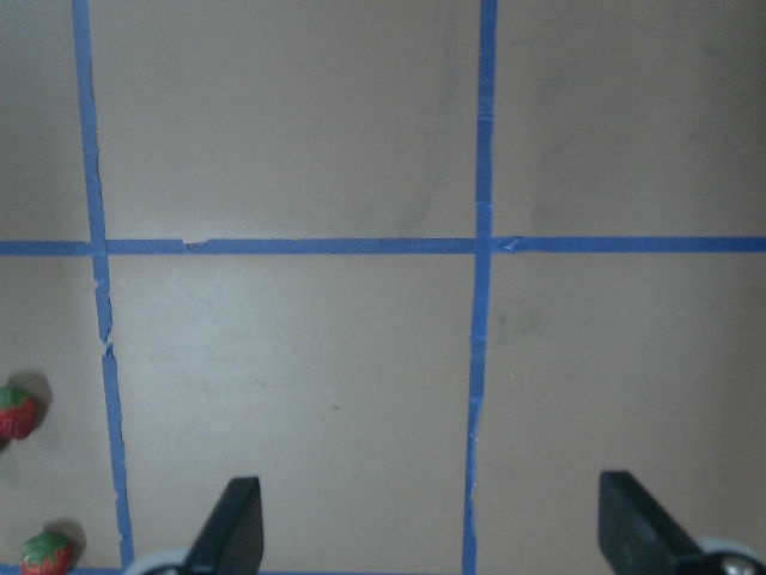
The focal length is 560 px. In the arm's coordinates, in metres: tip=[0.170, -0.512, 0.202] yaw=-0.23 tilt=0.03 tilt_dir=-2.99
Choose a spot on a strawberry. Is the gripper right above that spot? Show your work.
Strawberry: at (17, 404)
Where the gripper would land: (414, 342)
Gap right in the picture: about -0.254 m
Gap up in the picture: about -0.033 m
Picture right, in the arm's axes = (cos(yaw), sin(yaw)) = (cos(-0.23), sin(-0.23)) = (0.974, -0.228)
Picture up, in the arm's axes = (-sin(yaw), cos(yaw)) = (0.228, 0.974)
Move = gap right * picture right + gap up * picture up = -0.254 * (0.974, -0.228) + (-0.033) * (0.228, 0.974) = (-0.255, 0.026) m
Target = tip + move = (0.170, -0.512) + (-0.255, 0.026) = (-0.085, -0.486) m
Distance to move = sqrt((-0.255)^2 + 0.026^2) = 0.256 m
Lined up (within 0.02 m)? 0.256 >= 0.02, so no
